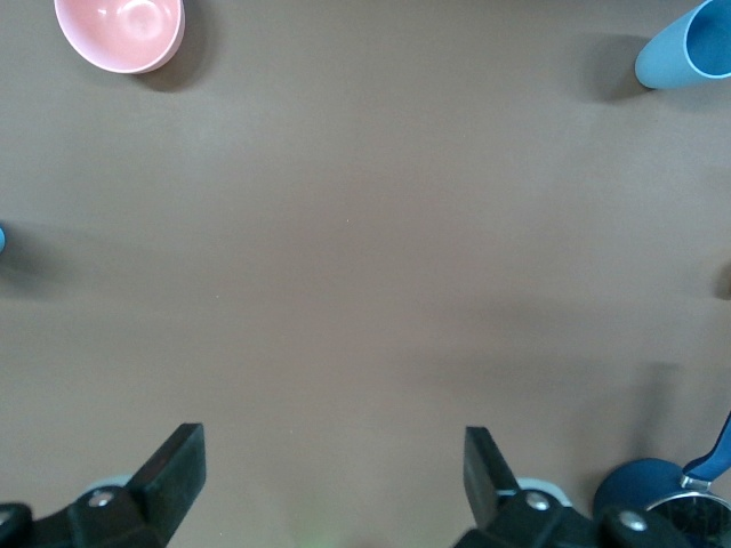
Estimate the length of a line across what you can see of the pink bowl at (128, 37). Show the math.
Actual size: about 12.6 cm
Edges: (66, 37), (182, 37)
Size in pixels = 182 - 66 = 116 px
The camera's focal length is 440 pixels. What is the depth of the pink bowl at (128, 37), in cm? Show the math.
Depth = focal length * actual size / size in pixels = 440 * 12.6 / 116 = 47.8 cm
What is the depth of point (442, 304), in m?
0.597
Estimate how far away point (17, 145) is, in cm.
55.6
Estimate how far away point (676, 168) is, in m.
0.562
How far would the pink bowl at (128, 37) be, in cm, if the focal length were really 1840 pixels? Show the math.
Depth = focal length * actual size / size in pixels = 1840 * 12.6 / 116 = 199.9 cm
